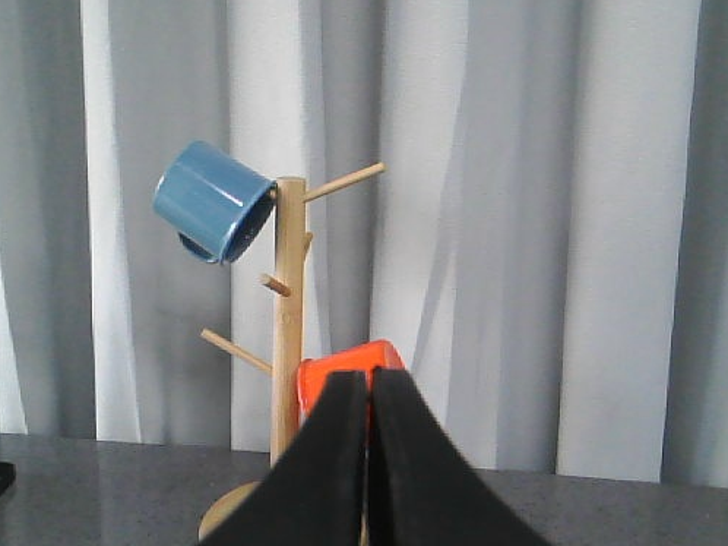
Question: Quick check: how far is point [239, 406] from point [224, 128]?
Options: 8 cm | 27 cm | 14 cm
Answer: 27 cm

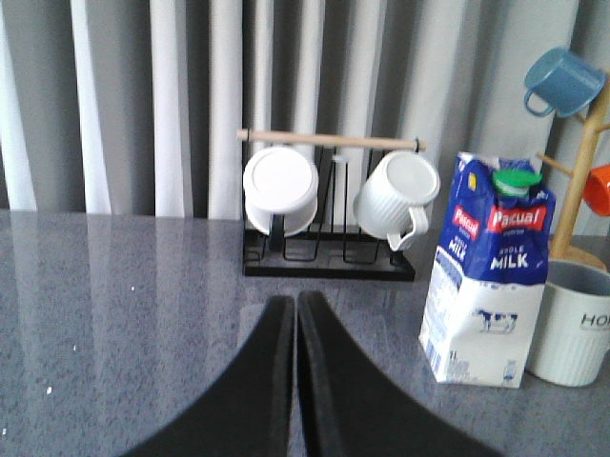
Question: Quick check: how far is point [284, 72] from point [26, 72]?
Options: 22 cm | 37 cm
Answer: 37 cm

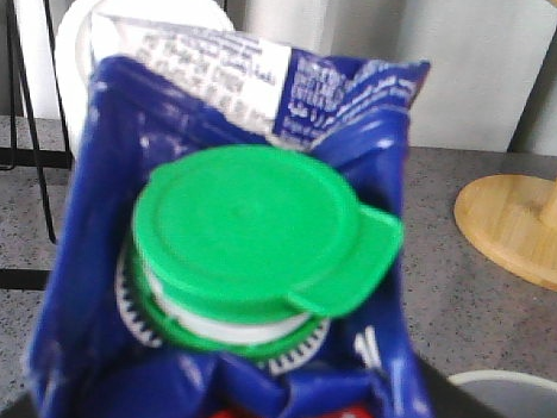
Question: Quick check: how far is point [124, 103] from point [482, 56]?
Options: 45 cm | 24 cm
Answer: 45 cm

